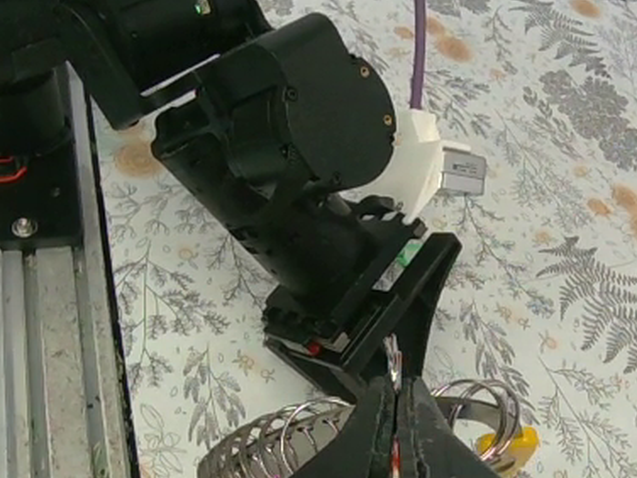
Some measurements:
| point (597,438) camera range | 0.44m. |
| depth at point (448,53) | 0.70m. |
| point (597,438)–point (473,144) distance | 0.29m. |
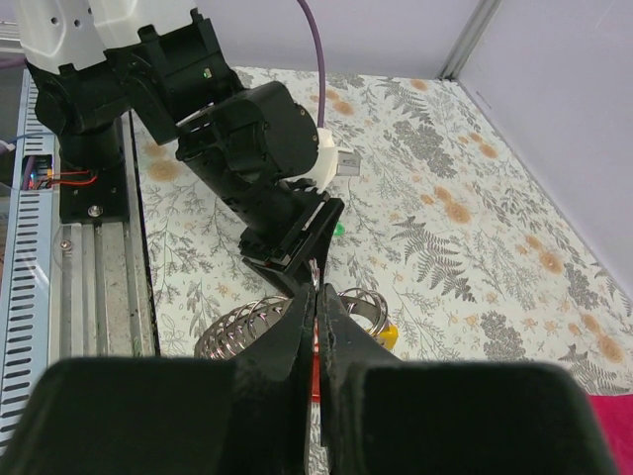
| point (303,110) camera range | 0.29m. |
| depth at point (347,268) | 0.50m. |
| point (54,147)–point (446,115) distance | 0.69m. |
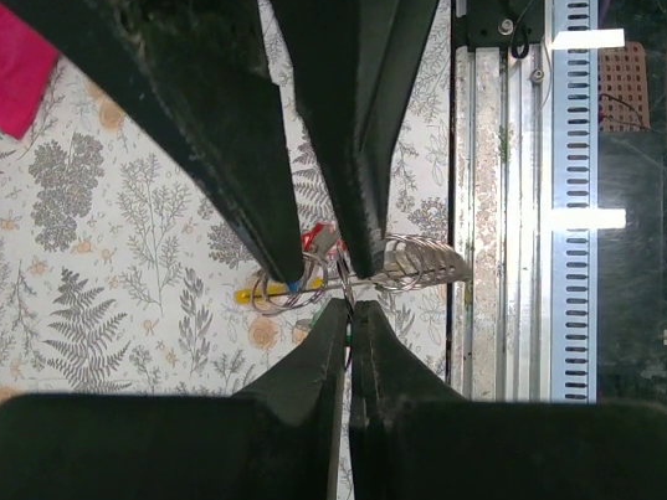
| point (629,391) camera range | 0.42m. |
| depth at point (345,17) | 0.07m. |
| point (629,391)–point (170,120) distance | 0.46m. |
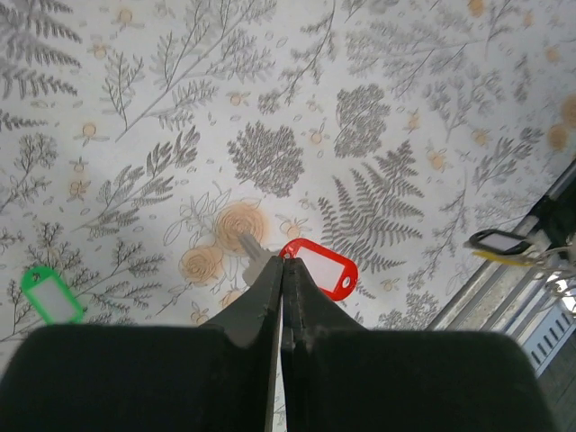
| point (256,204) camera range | 0.28m. |
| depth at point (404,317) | 0.31m. |
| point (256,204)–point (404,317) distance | 0.17m. |
